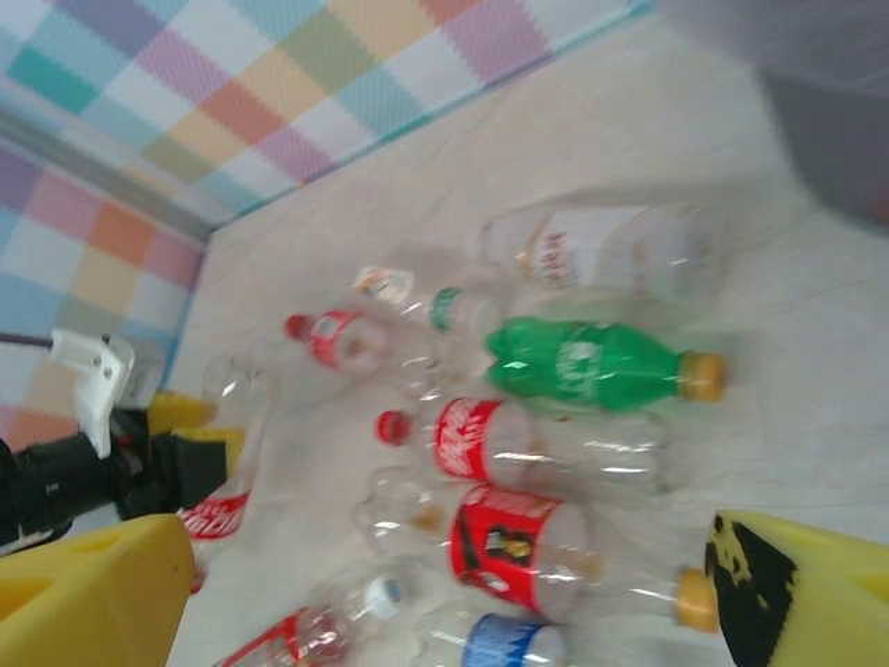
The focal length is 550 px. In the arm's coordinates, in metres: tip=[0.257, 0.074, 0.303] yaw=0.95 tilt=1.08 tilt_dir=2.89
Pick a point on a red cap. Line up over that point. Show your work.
Red cap: at (393, 424)
Where the gripper would land: (746, 605)
Error right in the picture ≈ -0.230 m
Error up in the picture ≈ 0.146 m
Picture right, in the arm's axes = (cos(yaw), sin(yaw)) = (cos(0.95), sin(0.95)) = (0.582, 0.813)
Picture up, in the arm's axes = (-sin(yaw), cos(yaw)) = (-0.813, 0.582)
Move = error right × picture right + error up × picture up = -0.230 × (0.582, 0.813) + 0.146 × (-0.813, 0.582) = (-0.253, -0.102) m
Goal = tip + move = (0.257, 0.074) + (-0.253, -0.102) = (0.004, -0.028) m
Distance to move = √((-0.253)² + (-0.102)²) = 0.273 m
Lined up before moving (within 0.02 m)? 0.273 ≥ 0.02, so no
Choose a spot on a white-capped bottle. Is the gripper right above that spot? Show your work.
White-capped bottle: at (661, 253)
Where the gripper would land: (746, 605)
Error right in the picture ≈ 0.012 m, ignoring height (the point only appears left of the landing spot because of the viewpoint)
Error up in the picture ≈ 0.196 m
Picture right, in the arm's axes = (cos(yaw), sin(yaw)) = (cos(0.95), sin(0.95)) = (0.582, 0.813)
Picture up, in the arm's axes = (-sin(yaw), cos(yaw)) = (-0.813, 0.582)
Move = error right × picture right + error up × picture up = 0.012 × (0.582, 0.813) + 0.196 × (-0.813, 0.582) = (-0.152, 0.124) m
Goal = tip + move = (0.257, 0.074) + (-0.152, 0.124) = (0.105, 0.198) m
Distance to move = √((-0.152)² + 0.124²) = 0.196 m
Lined up (within 0.02 m)? 0.196 ≥ 0.02, so no
